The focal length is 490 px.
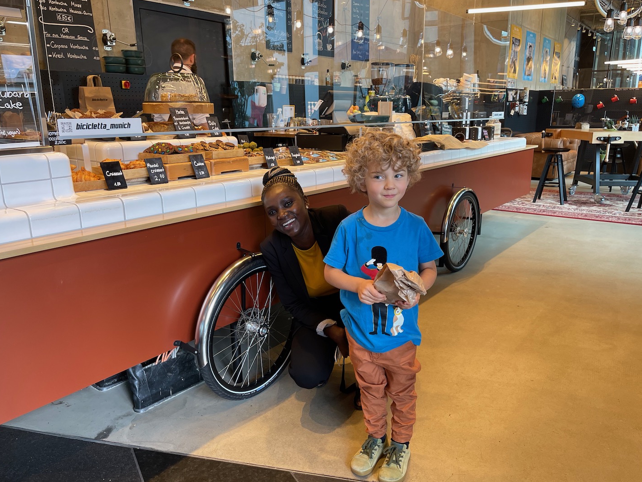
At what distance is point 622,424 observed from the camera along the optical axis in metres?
2.05

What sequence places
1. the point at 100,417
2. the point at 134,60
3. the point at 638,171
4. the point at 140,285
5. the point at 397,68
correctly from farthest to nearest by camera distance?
1. the point at 638,171
2. the point at 134,60
3. the point at 397,68
4. the point at 100,417
5. the point at 140,285

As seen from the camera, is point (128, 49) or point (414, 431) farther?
point (128, 49)

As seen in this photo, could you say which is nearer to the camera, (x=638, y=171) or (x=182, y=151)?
(x=182, y=151)

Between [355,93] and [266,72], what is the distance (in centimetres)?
85

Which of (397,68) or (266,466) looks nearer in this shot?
(266,466)

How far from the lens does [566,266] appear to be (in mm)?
4176

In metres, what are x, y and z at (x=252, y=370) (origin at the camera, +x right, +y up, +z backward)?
(-0.35, -0.67, -2.53)

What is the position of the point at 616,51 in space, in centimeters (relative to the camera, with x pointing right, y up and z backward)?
(1034, 661, -1687)

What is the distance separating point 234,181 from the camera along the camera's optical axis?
2214 mm

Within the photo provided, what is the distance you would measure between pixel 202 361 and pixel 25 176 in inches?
36.6

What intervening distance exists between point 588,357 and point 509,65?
10.2 m

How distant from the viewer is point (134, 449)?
1937mm

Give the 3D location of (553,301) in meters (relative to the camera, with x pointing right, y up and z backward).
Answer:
(1.64, -0.43, -3.40)

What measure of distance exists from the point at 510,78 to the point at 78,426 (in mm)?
11739

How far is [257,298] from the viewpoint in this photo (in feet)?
7.54

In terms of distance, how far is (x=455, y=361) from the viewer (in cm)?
259

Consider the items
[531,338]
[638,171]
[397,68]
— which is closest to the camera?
[531,338]

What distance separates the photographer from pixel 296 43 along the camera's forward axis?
10.1 ft

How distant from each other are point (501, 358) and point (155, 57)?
5.39 meters

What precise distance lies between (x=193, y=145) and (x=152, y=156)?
9.7 inches

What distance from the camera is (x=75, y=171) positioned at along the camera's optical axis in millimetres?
2143

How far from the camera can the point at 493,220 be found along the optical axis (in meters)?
6.06
